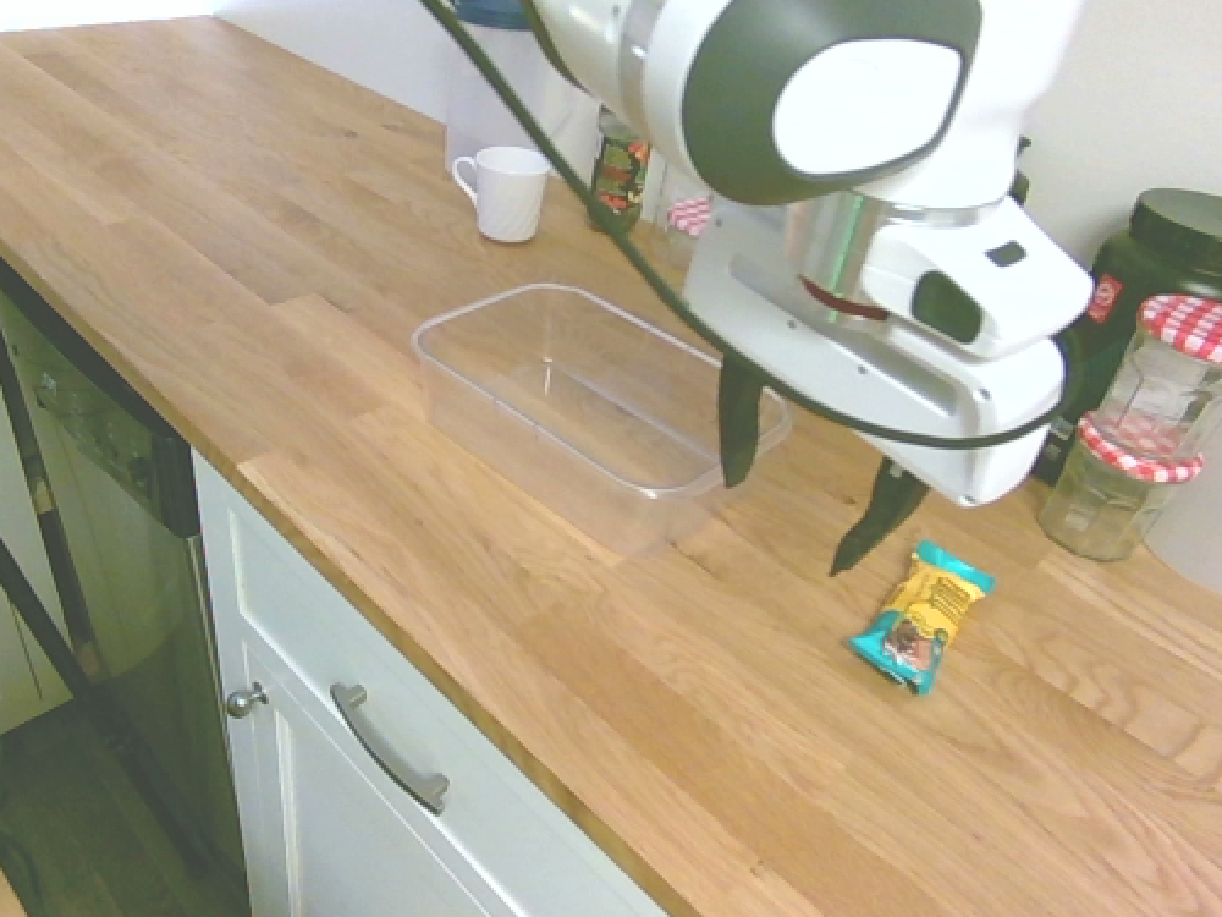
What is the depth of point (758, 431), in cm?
55.7
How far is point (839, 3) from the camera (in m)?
0.294
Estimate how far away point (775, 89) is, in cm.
30.4
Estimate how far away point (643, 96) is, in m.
0.343
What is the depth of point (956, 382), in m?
0.412
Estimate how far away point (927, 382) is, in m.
0.424
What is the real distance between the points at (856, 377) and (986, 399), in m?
0.070
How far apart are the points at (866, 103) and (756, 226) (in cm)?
15.8
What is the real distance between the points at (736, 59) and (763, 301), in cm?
19.8
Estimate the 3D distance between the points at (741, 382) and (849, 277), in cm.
12.9
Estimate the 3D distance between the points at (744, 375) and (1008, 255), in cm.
16.3
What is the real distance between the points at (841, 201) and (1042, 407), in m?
0.121
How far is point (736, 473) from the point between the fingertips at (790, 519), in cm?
4.2
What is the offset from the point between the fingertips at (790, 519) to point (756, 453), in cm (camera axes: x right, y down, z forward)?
-1.6, -3.9, 1.6
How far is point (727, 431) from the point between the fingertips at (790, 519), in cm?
6.3
